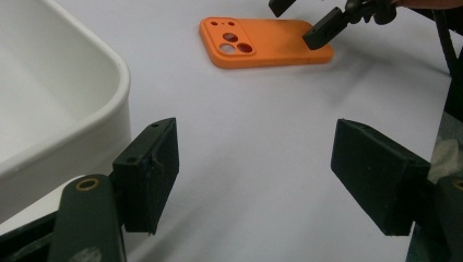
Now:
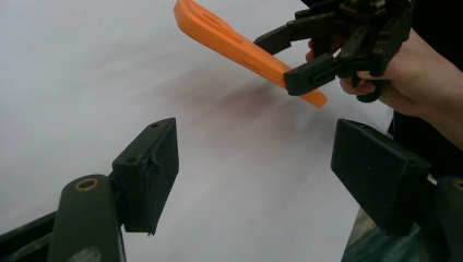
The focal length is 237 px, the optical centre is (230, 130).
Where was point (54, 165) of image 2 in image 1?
[135, 91]
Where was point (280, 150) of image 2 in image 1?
[336, 85]
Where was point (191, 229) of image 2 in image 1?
[263, 143]
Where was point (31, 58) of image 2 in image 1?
[107, 20]
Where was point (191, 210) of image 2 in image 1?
[260, 128]
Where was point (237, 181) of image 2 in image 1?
[299, 108]
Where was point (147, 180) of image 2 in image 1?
on the gripper
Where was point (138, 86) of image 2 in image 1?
[195, 38]
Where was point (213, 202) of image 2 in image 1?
[279, 123]
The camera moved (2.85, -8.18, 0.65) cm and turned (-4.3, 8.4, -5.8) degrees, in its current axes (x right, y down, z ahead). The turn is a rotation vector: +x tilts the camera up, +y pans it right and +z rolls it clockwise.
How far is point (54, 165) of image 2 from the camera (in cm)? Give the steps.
Same point in image 1: (135, 91)
Lens distortion: small
Corrected for the turn = (135, 91) rotated by (4.3, -8.4, 5.8) degrees = (96, 57)
Parallax in y = 57 - 165 = -108 px
Pixels from centre = 57 - 130 = -73 px
Depth = (focal length * move down - pixels from centre * move ahead) / parallax = (237 * (-8.18) - (-73) * 0.65) / (-108) = (-1938.66 - (-47.45)) / (-108) = -1891.21 / (-108) = 17.5 cm
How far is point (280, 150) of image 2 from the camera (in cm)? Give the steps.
Same point in image 1: (336, 85)
Lens distortion: small
Corrected for the turn = (336, 85) rotated by (4.3, -8.4, 5.8) degrees = (303, 78)
Parallax in y = 78 - 150 = -72 px
Pixels from centre = 78 - 130 = -52 px
Depth = (focal length * move down - pixels from centre * move ahead) / parallax = (237 * (-8.18) - (-52) * 0.65) / (-72) = (-1938.66 - (-33.8)) / (-72) = -1904.86 / (-72) = 26.5 cm
